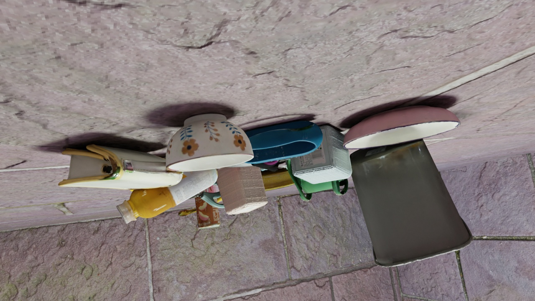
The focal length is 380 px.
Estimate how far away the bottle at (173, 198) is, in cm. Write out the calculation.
Edge pixels: (119, 212), (217, 178)
Actual size ≈ 19.5 cm
Size in pixels = √((217 − 119)² + (212 − 178)²) = 104 px
Distance from the camera = focal length × actual size / size in pixels = 380 × 19.5 / 104 = 71.2 cm
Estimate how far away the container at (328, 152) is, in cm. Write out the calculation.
Edge pixels: (290, 159), (350, 159)
Actual size ≈ 10.8 cm
Size in pixels = 350 − 290 = 60 px
Distance from the camera = focal length × actual size / size in pixels = 380 × 10.8 / 60 = 68.4 cm
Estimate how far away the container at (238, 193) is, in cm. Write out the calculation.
Edge pixels: (236, 167), (247, 212)
Actual size ≈ 11.4 cm
Size in pixels = √((247 − 236)² + (212 − 167)²) = 46 px
Distance from the camera = focal length × actual size / size in pixels = 380 × 11.4 / 46 = 94.2 cm
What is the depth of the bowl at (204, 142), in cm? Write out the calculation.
Edge pixels: (165, 157), (251, 146)
Actual size ≈ 11.4 cm
Size in pixels = √((251 − 165)² + (157 − 146)²) = 87 px
Distance from the camera = focal length × actual size / size in pixels = 380 × 11.4 / 87 = 49.8 cm
